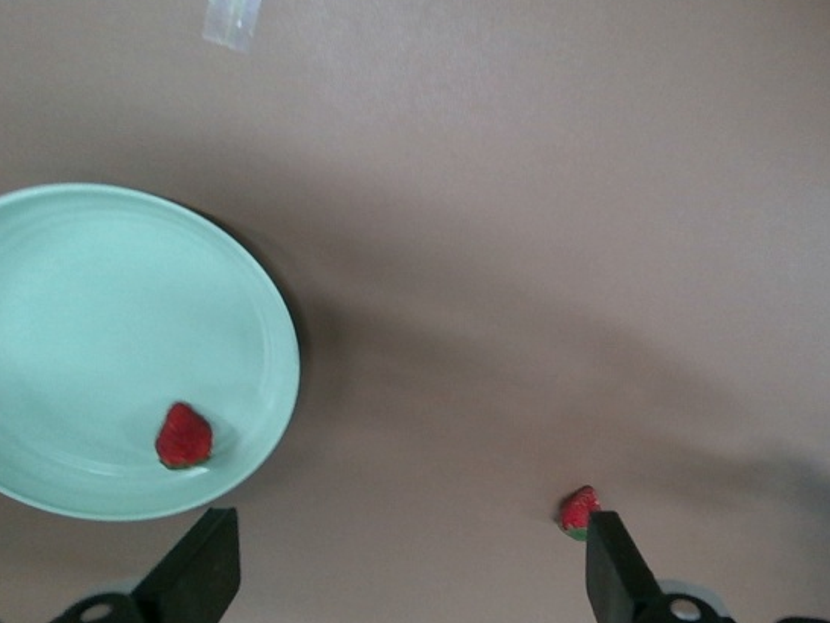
Operator: For the gripper to line itself up with the plate near (114, 307), does it need to move left or right?
Robot: left
Operator: Would a leftward move of the gripper carry it toward the red strawberry near (184, 438)? Return a boolean.
Robot: True
Operator: Is the red strawberry near (184, 438) down or up from the plate near (114, 307), going by the image?
Robot: down
